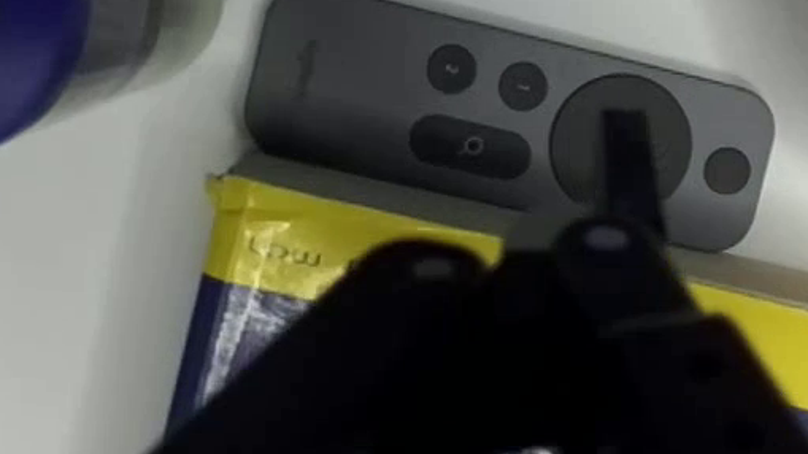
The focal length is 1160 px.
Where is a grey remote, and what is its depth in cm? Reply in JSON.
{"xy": [435, 102], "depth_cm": 31.0}
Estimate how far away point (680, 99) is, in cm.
31.8
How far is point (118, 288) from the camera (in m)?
0.309
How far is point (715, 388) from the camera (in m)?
0.094
